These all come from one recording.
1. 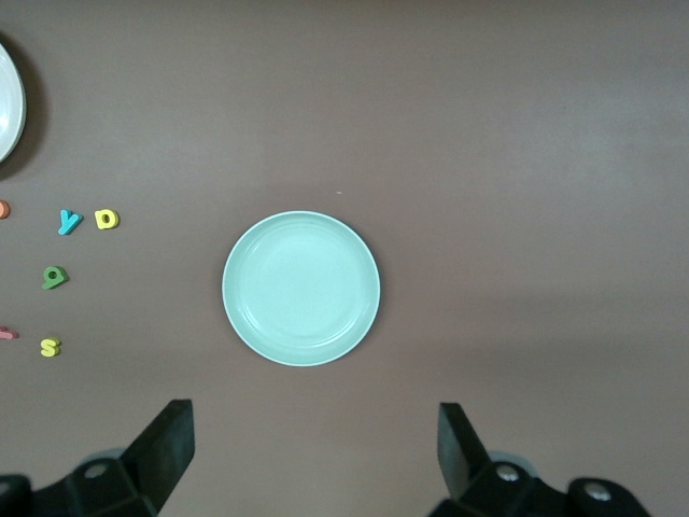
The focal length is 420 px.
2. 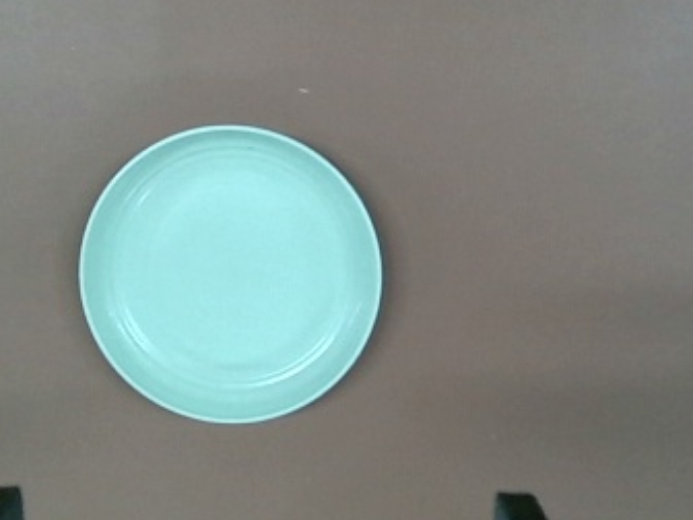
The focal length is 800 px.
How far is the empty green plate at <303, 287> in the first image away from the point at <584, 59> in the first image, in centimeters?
~44.7 centimetres.
